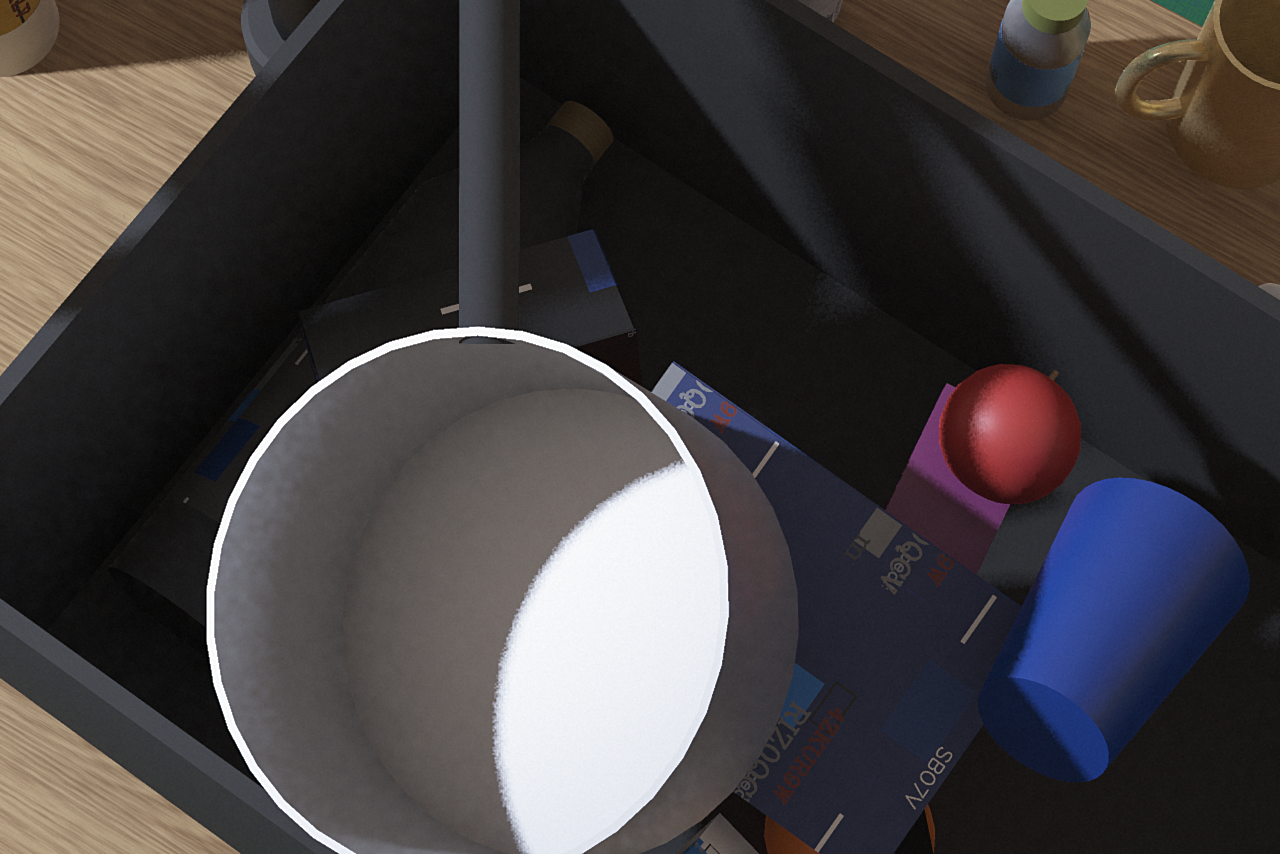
Euclidean distance the mug at 1220,94 to the cup at 1110,626 (cm) = 36.2
distance camera to pixel 1169,240 (cm) = 104.2
the mug at 1220,94 depth (cm) = 122.6
nearer of the cup at 1110,626 and pixel 326,279 = cup at 1110,626
the pot at 497,573 distance from viewpoint (cm) = 103.8
Distance (pixel 326,279, the pot at 497,573) (cm) = 27.2
pixel 1011,260 z-depth (cm) = 113.4
